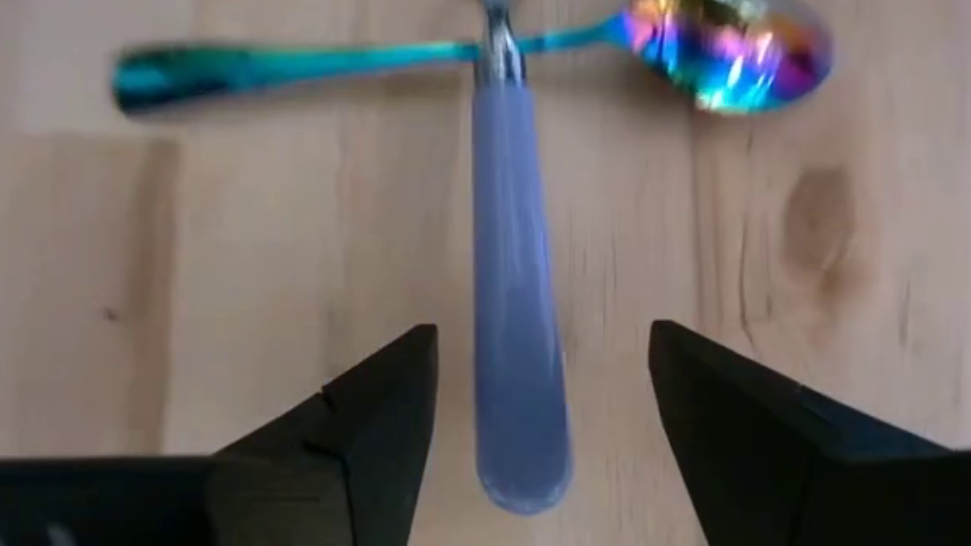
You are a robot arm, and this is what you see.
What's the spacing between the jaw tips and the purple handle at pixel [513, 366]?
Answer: The fingertips are 0.4 in from the purple handle at pixel [513, 366].
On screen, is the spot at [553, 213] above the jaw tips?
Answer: Yes.
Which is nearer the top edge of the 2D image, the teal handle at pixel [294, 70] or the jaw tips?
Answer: The teal handle at pixel [294, 70] is closer to the top edge than the jaw tips.
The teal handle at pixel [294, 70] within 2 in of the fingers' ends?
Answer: no
